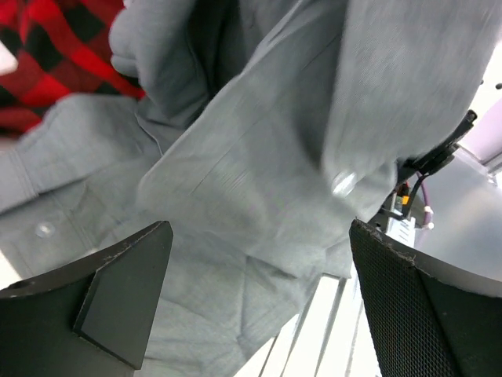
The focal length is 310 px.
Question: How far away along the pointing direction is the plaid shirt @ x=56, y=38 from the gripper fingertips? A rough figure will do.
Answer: about 10 in

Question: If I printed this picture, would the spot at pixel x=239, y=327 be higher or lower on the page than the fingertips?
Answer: lower

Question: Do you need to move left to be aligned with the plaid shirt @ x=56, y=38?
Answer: yes

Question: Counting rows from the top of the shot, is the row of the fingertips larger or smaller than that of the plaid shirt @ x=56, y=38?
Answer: larger

